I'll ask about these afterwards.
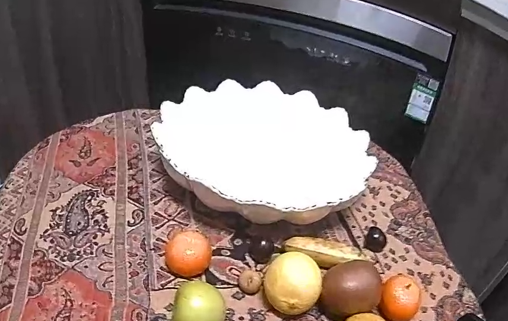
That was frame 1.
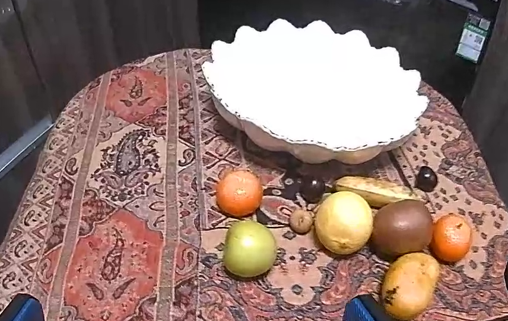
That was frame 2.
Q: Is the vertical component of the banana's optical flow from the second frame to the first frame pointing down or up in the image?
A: Down
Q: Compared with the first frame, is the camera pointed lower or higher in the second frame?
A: Lower
